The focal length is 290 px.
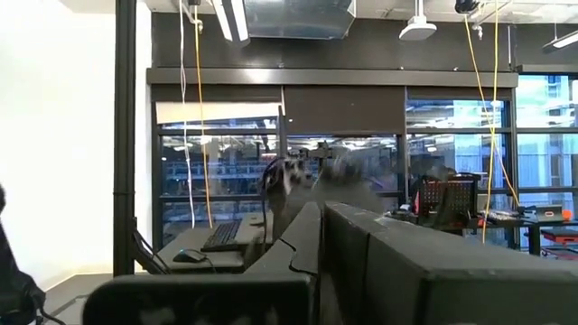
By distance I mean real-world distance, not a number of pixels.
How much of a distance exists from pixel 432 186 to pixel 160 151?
9.886ft

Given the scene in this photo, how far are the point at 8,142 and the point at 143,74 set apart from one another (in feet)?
4.855

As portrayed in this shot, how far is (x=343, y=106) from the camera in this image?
11.624 feet

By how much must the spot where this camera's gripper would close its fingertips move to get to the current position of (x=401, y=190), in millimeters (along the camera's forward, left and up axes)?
(3570, -1338, -332)

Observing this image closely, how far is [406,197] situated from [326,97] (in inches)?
63.01

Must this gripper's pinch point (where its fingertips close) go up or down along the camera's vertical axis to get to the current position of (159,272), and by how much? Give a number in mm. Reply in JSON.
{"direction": "down", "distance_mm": 240}

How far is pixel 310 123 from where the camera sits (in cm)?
352.6

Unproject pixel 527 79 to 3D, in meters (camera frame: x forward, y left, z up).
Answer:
(3.752, -3.032, 1.071)

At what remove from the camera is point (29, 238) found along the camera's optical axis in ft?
8.123

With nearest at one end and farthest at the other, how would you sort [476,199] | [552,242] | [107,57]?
[476,199] → [107,57] → [552,242]

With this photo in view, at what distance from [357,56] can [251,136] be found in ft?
5.283

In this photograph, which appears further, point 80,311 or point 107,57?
point 107,57

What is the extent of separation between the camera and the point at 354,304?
0.065 meters

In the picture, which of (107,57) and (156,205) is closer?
(107,57)

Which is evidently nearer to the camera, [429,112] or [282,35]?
[282,35]

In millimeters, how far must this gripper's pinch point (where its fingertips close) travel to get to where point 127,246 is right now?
701

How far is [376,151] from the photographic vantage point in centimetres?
365.6

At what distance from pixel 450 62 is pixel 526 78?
110.4 centimetres

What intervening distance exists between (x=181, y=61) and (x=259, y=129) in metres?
1.220

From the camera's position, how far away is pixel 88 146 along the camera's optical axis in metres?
2.907

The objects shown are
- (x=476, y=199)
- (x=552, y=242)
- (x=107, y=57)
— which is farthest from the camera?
(x=552, y=242)

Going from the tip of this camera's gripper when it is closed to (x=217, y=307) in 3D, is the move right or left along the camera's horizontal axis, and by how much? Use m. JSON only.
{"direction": "left", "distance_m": 0.020}

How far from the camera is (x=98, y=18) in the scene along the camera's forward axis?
116.73 inches

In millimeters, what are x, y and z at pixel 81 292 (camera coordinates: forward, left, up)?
(2733, 2018, -1239)

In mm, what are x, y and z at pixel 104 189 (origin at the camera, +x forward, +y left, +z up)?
(3104, 2041, -288)

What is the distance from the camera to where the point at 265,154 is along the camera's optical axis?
3556mm

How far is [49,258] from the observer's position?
2.652 meters
